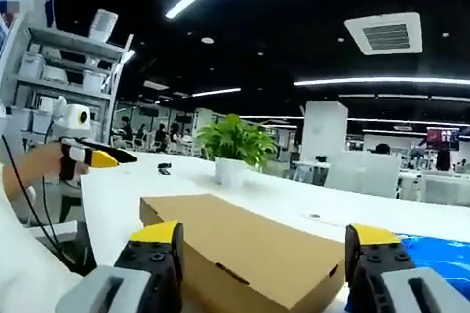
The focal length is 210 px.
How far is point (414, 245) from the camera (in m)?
0.135
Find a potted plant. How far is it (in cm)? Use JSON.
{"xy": [237, 145], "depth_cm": 89.8}
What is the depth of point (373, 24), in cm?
191.3
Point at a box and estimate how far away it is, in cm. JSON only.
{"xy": [262, 275], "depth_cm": 15.0}
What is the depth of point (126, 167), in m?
0.889
